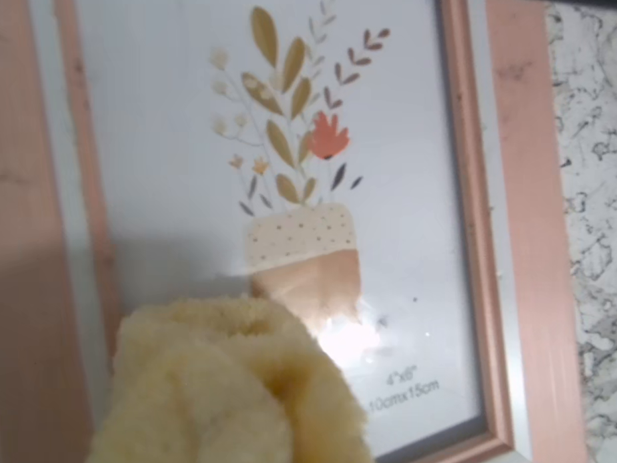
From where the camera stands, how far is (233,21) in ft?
0.340

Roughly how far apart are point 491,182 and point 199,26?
0.291 feet

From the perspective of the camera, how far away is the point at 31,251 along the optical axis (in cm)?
8.5

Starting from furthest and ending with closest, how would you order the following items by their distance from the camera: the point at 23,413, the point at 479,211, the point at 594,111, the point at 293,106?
1. the point at 594,111
2. the point at 479,211
3. the point at 293,106
4. the point at 23,413

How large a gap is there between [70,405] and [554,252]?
135mm

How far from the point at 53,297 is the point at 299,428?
0.055 metres

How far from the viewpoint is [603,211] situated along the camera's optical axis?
0.550ft

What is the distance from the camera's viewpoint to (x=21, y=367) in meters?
0.086

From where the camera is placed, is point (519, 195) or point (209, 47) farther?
point (519, 195)

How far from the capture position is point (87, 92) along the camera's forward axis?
92mm

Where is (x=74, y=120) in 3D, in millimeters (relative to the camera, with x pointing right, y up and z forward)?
(-49, 22, 87)

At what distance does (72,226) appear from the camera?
88 mm

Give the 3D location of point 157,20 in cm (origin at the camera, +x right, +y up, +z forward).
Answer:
(-3.5, 4.6, 9.7)

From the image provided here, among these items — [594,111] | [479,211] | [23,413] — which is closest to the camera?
[23,413]

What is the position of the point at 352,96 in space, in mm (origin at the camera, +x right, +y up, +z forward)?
(11, 34, 118)

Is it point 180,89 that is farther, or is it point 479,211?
point 479,211

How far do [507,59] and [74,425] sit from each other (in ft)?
0.455

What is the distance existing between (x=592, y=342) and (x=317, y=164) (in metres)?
0.122

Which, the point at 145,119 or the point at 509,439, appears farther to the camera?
the point at 509,439

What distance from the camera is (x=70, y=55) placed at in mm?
87

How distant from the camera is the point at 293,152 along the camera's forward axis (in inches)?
4.45

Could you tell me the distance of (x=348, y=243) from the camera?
121 mm

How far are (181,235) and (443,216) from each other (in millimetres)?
75
